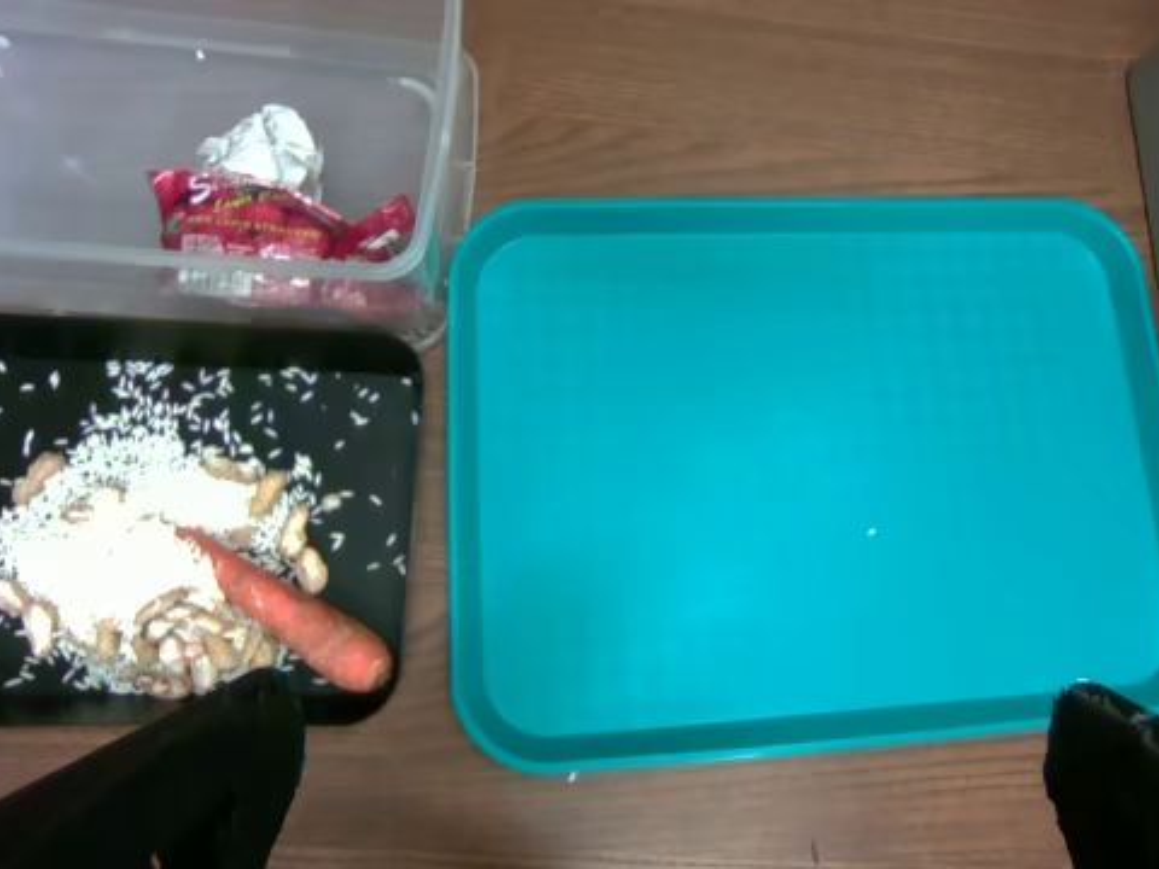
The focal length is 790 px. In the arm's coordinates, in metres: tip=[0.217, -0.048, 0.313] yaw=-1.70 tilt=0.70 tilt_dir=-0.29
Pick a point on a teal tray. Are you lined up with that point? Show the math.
Teal tray: pixel (824, 529)
Going straight down, the gripper lands at: (592, 643)
Offset right in the image ≈ 0.124 m
Offset up in the image ≈ 0.062 m
Image right, in the arm's axes = (cos(yaw), sin(yaw)) = (cos(-1.70), sin(-1.70)) = (-0.129, -0.992)
Image up, in the arm's axes = (-sin(yaw), cos(yaw)) = (0.992, -0.129)
Move = offset right × image right + offset up × image up = 0.124 × (-0.129, -0.992) + 0.062 × (0.992, -0.129) = (0.046, -0.131) m
Target = tip + move = (0.217, -0.048) + (0.046, -0.131) = (0.263, -0.179) m
Length of the move = √(0.046² + (-0.131)²) = 0.139 m
Lined up (within 0.02 m)? 0.139 ≥ 0.02, so no
